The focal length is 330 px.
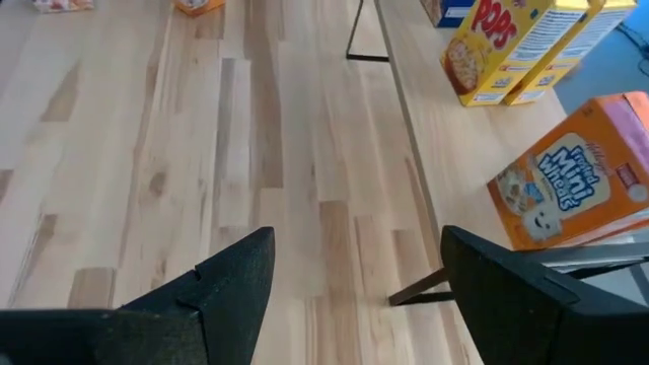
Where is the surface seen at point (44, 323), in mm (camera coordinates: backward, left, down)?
(-35, 31, 15)

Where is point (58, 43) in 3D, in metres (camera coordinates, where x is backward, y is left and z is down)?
(-0.470, 0.393, -0.201)

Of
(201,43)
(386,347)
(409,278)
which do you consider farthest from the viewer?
(201,43)

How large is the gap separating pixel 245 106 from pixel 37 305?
326 millimetres

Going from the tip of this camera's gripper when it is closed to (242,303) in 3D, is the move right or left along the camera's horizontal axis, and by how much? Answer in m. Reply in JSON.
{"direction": "left", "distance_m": 0.031}

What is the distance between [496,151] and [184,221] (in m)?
0.351

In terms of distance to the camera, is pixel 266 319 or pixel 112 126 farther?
pixel 112 126

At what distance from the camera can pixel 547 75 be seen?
12.77 inches

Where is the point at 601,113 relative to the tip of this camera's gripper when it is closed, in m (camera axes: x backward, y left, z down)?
(-0.087, -0.153, -0.060)

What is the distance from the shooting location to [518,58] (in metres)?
0.290

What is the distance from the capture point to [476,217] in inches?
11.27

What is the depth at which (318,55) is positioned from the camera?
55.6 centimetres

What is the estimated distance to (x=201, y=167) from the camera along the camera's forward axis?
0.421m

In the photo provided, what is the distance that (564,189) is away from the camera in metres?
0.225

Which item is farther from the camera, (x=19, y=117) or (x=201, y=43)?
(x=201, y=43)

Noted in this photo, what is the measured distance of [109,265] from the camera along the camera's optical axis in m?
0.349

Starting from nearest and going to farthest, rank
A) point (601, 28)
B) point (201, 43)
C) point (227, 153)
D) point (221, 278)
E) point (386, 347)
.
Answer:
point (221, 278) → point (601, 28) → point (386, 347) → point (227, 153) → point (201, 43)

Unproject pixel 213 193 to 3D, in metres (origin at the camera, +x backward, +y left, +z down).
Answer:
(-0.408, 0.145, 0.013)

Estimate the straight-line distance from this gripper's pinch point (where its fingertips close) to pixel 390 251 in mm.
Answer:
320

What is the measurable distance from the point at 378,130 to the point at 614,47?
273.7cm

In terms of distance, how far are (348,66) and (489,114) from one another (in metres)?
0.279

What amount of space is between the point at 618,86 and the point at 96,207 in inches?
108.17

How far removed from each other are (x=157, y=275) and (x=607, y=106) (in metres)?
0.414

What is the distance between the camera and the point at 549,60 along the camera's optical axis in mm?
304

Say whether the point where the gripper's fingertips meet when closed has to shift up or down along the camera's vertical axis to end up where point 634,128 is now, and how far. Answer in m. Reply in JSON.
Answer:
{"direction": "up", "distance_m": 0.050}

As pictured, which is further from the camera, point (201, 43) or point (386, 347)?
point (201, 43)

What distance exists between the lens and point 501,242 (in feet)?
0.914
